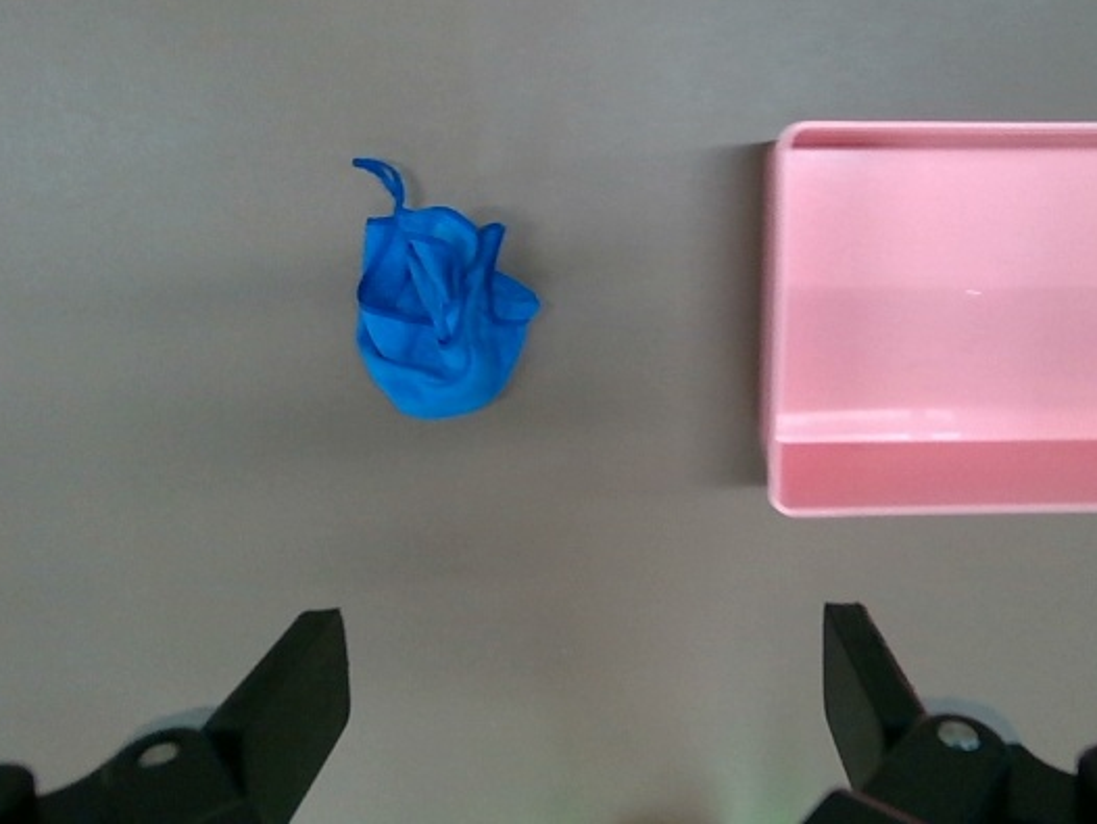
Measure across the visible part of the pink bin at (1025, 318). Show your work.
Actual size ≈ 25.4 cm
Edges: (1031, 127), (1033, 511)
Size in the image = √((1033 - 1031)² + (511 - 127)²) = 384 px
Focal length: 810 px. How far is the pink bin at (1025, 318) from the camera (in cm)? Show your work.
Depth = focal length × actual size / size in the image = 810 × 25.4 / 384 = 53.6 cm
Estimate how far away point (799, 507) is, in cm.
51.8
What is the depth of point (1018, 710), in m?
0.649
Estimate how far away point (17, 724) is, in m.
0.651
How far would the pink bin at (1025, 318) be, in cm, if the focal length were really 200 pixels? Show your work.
Depth = focal length × actual size / size in the image = 200 × 25.4 / 384 = 13.2 cm
